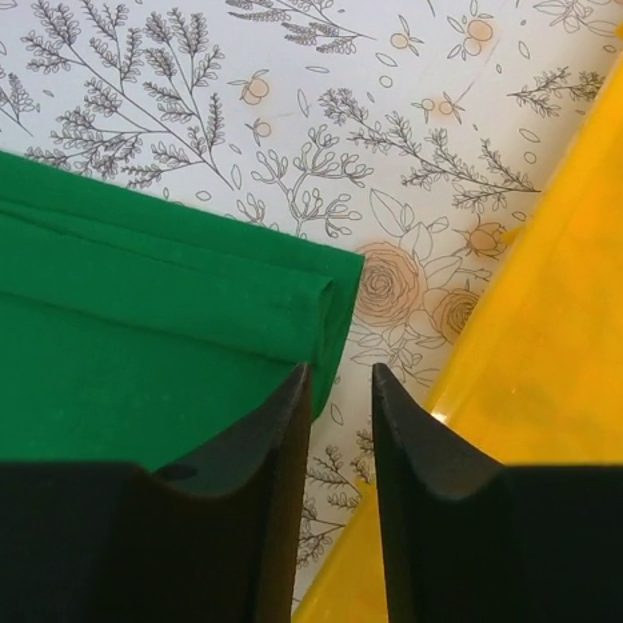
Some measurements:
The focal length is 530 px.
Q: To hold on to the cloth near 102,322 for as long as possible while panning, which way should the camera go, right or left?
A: Left.
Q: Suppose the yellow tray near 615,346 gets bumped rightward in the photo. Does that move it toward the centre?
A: No.
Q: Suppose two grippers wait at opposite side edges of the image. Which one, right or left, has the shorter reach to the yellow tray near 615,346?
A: Right.
